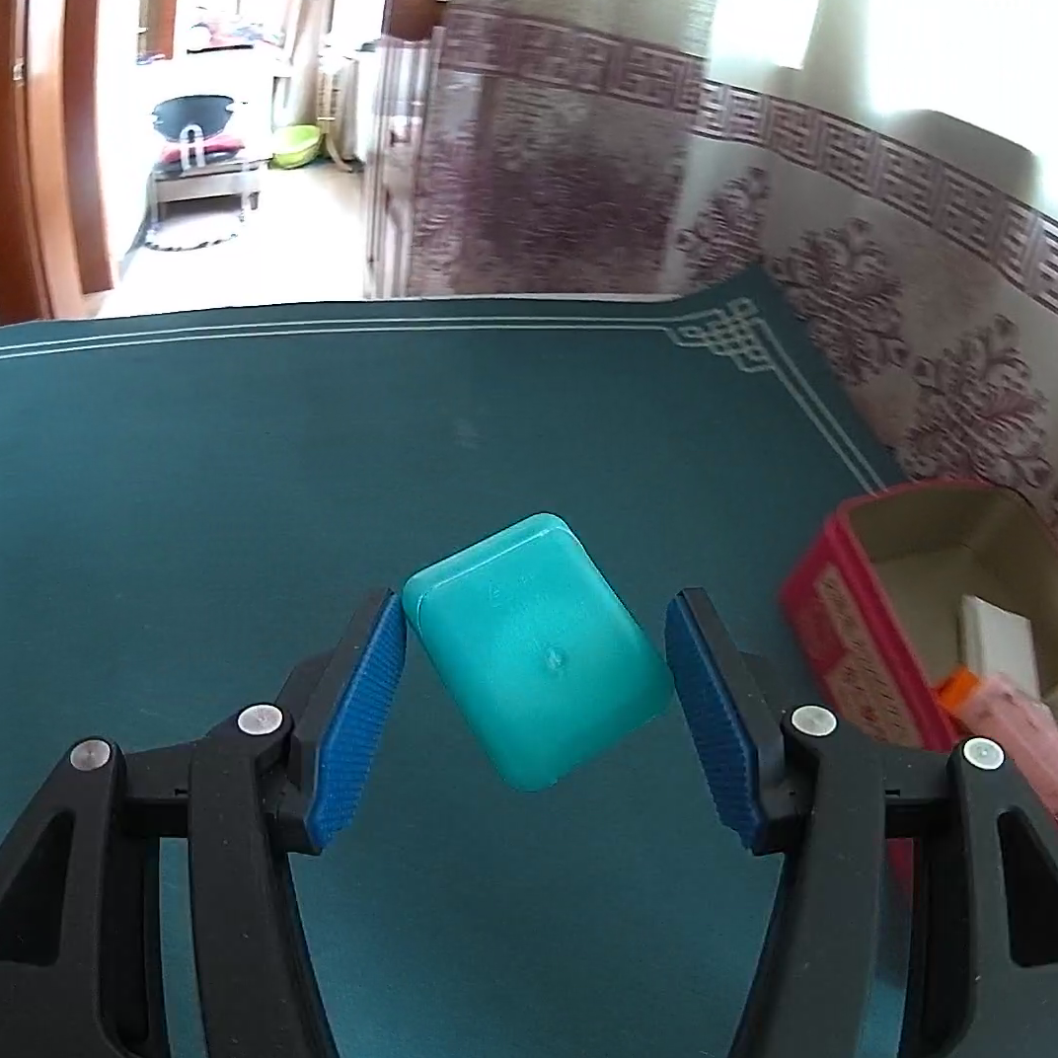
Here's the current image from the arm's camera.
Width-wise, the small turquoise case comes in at 1.5 inches.
